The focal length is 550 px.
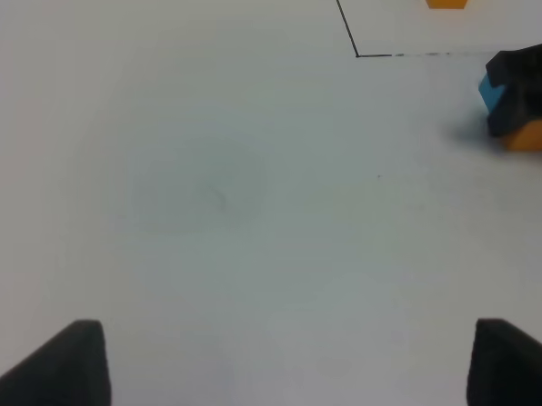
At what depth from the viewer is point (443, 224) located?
42.3 centimetres

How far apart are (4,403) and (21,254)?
0.31 m

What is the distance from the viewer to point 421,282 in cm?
39.2

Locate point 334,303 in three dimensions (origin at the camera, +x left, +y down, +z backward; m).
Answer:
(-0.043, 0.069, -0.376)

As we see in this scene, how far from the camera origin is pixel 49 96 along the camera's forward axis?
456mm

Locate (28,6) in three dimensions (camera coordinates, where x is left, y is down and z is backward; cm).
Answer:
(22.2, -18.0, -51.4)

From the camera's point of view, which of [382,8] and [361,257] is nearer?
[361,257]

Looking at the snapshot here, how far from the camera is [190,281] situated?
0.38 meters

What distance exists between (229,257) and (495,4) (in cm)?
42.0

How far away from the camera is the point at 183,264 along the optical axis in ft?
1.25

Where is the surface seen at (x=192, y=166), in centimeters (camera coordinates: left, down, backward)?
(6.1, -2.8, -43.0)

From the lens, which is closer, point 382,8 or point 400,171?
point 400,171

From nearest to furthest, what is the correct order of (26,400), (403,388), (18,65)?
(26,400) → (403,388) → (18,65)

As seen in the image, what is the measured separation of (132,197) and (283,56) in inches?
7.98

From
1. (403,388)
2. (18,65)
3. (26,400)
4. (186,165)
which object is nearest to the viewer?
(26,400)

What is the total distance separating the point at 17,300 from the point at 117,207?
90 millimetres

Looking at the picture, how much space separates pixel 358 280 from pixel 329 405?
0.09m

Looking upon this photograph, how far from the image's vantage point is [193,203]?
1.349ft

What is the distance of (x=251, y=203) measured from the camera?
0.42 metres

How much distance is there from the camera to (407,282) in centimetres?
39.1

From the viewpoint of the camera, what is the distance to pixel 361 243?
40.6cm

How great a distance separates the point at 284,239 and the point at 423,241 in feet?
0.34
